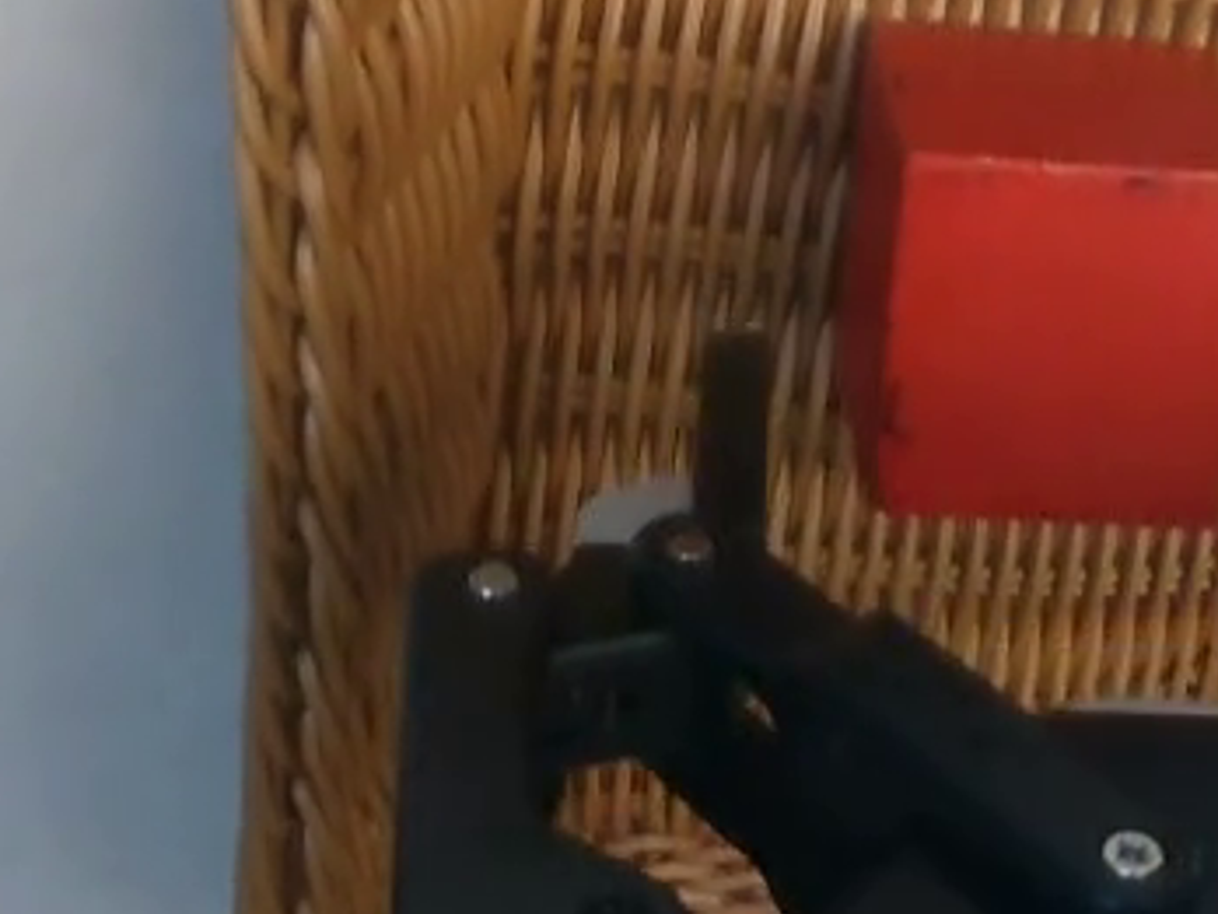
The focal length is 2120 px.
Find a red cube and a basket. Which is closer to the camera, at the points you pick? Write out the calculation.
Red cube: pixel (1069, 218), depth ≈ 25.6 cm
Basket: pixel (547, 47), depth ≈ 29.6 cm
Comparison: 25.6 < 29.6
Closer to the camera: red cube
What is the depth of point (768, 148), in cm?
30.5
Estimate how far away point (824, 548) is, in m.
0.345
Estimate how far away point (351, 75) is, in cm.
24.4
